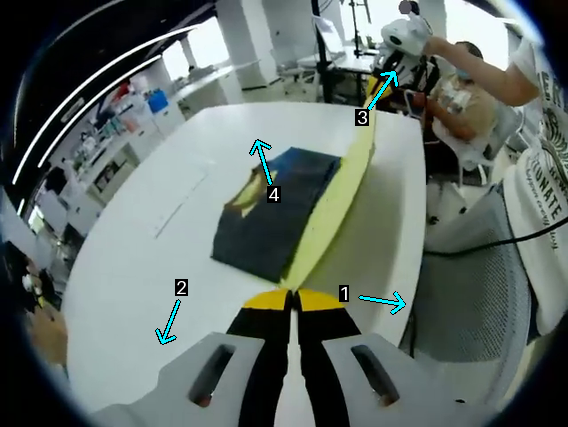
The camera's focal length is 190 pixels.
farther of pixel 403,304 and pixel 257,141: Pixel 257,141
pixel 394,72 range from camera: 9.3 inches
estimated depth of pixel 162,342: 9.4 inches
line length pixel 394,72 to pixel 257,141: 17.5 inches
